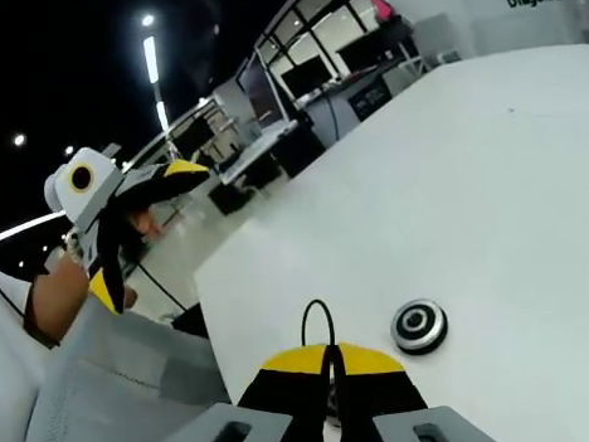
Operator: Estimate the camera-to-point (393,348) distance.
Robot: It's roughly 7.2 inches from the lens.
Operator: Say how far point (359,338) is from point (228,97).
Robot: The distance is about 222.7 inches.
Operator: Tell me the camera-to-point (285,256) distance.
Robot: Roughly 15.9 inches from the viewpoint.
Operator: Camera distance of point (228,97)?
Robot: I'd say 196.7 inches.
